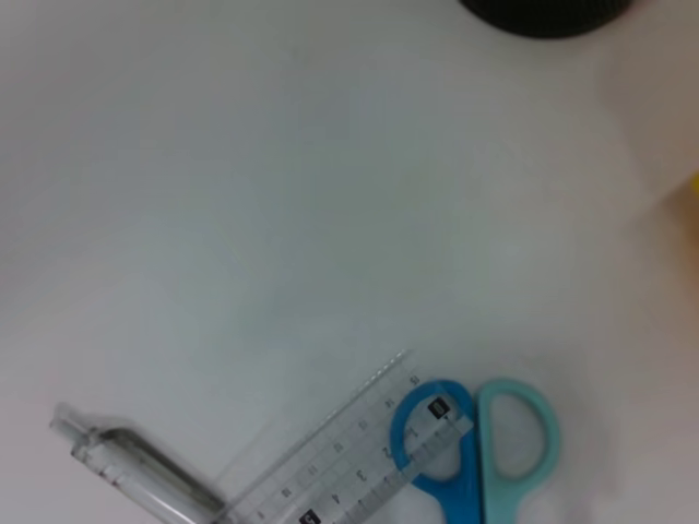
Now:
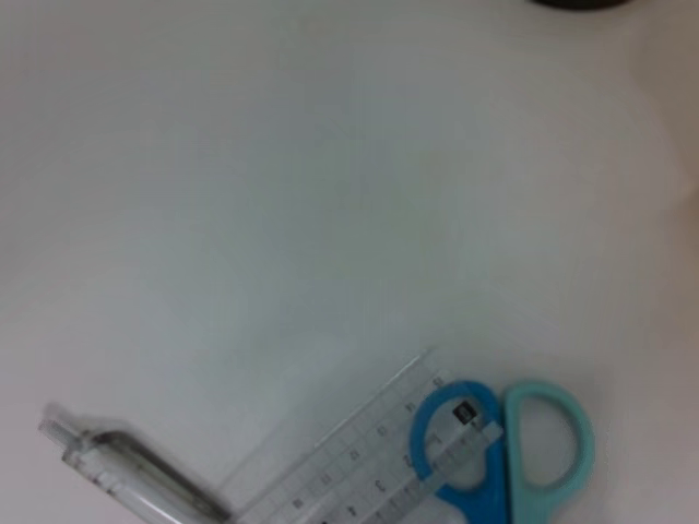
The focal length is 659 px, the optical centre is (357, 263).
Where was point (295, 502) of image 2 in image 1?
[284, 492]
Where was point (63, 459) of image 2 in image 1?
[72, 453]
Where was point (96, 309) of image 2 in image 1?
[102, 316]
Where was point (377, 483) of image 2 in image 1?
[359, 473]
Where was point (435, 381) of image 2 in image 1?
[412, 379]
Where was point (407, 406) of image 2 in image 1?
[387, 402]
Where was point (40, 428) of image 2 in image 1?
[51, 425]
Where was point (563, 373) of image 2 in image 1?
[531, 372]
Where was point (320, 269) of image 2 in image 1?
[308, 277]
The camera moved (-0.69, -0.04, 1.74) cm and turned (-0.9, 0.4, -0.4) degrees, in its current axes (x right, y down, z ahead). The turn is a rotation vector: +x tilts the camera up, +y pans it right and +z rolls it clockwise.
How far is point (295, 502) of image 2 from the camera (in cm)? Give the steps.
In image 1: (284, 492)
Lens distortion: small
Without the rotation = (284, 492) rotated by (0.9, -0.4, 0.4) degrees = (278, 480)
Parallax in y = 480 - 502 = -22 px
Pixels from centre = 480 - 263 = 217 px
Depth = (focal length * move down - pixels from centre * move ahead) / parallax = (659 * (-0.04) - 217 * 1.74) / (-22) = (-26.36 - 377.58) / (-22) = -403.94 / (-22) = 18.4 cm
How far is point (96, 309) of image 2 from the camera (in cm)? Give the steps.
In image 1: (102, 316)
Lens distortion: small
Without the rotation = (102, 316) rotated by (0.9, -0.4, 0.4) degrees = (97, 304)
Parallax in y = 304 - 309 = -5 px, too small to triangulate
Estimated depth ~ 20.3 cm
